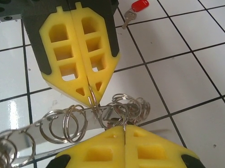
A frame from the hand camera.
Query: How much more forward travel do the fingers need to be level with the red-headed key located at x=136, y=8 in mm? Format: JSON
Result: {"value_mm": 346}
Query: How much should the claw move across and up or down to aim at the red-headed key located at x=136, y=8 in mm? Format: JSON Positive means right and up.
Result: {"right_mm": 29, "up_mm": 20}
